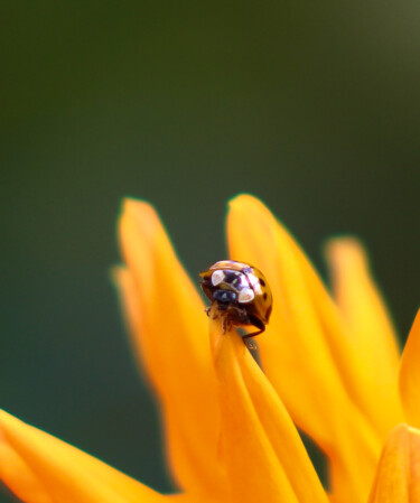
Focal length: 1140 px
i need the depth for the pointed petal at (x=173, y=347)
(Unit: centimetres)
9.6 centimetres
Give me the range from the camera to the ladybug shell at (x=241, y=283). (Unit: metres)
0.082 metres
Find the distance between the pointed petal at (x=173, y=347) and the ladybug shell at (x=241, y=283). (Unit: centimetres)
1.6 centimetres
